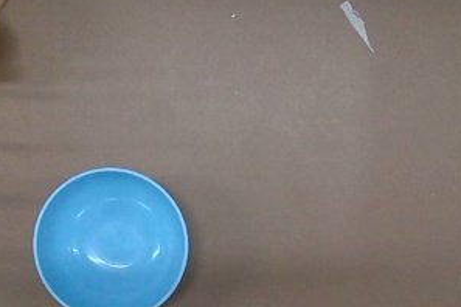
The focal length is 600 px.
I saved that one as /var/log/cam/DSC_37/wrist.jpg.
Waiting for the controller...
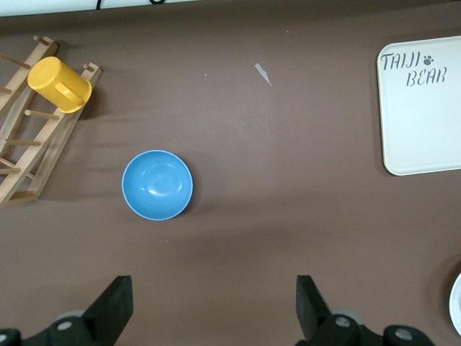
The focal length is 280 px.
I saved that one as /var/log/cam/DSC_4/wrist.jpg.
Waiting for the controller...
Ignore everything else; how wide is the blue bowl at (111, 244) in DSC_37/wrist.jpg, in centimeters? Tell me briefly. 13.6 cm
